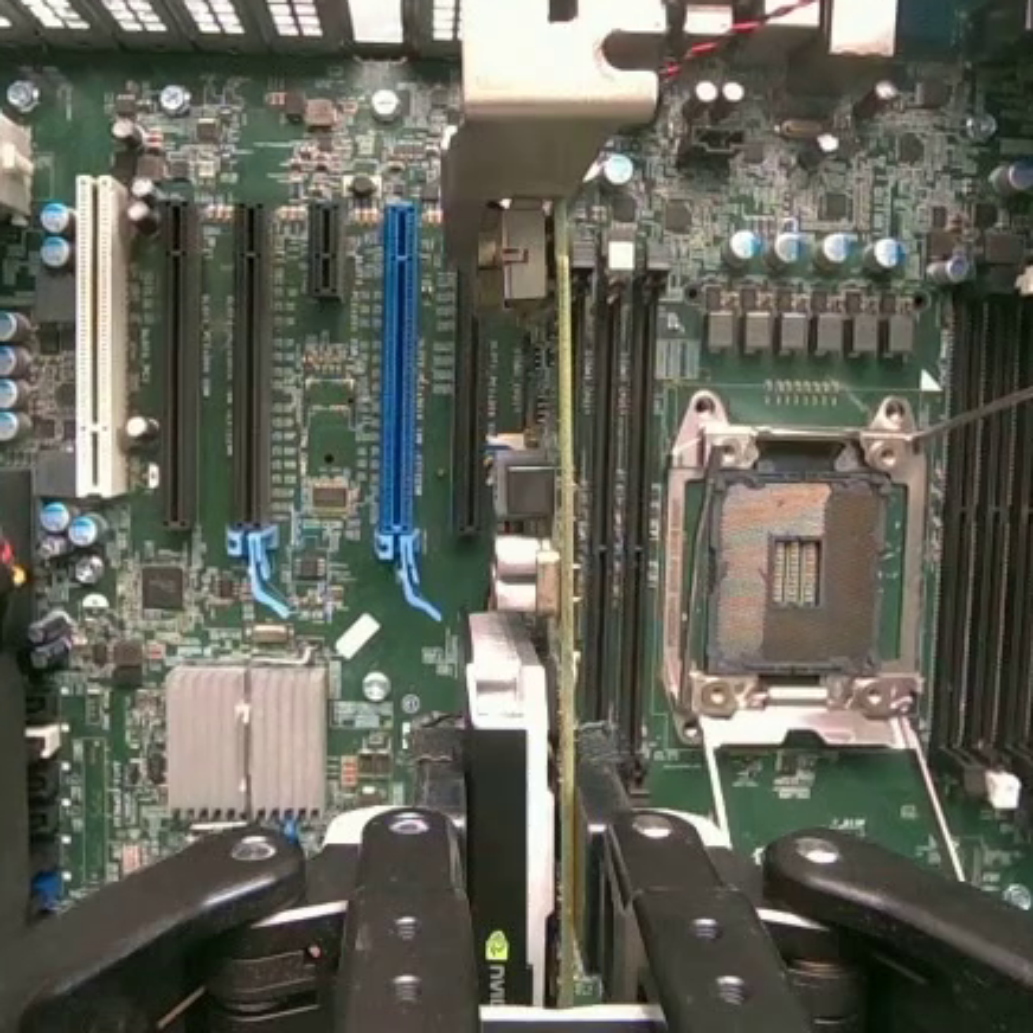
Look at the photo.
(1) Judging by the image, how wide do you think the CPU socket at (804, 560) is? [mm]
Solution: Looks like 76 mm.
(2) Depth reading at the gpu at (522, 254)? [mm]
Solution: Close to 136 mm.
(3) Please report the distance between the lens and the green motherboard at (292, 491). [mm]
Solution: It's about 267 mm away.
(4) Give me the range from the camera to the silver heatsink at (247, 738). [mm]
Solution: About 266 mm from the camera.
